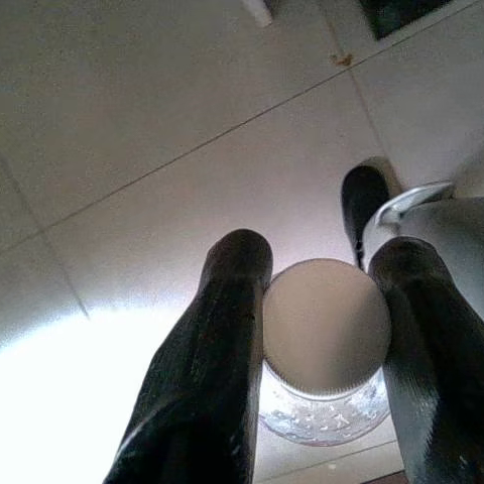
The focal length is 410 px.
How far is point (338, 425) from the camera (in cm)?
9.5
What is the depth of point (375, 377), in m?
0.088
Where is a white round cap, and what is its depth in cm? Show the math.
Position in the image: (326, 320)
Endpoints: (327, 259), (327, 394)
Apparent span = 394 - 259 = 135 px
True span ≈ 2.9 cm
Distance from the camera = focal length · true span / apparent span = 410 · 2.9 / 135 = 8.8 cm
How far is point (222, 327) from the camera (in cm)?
6.7
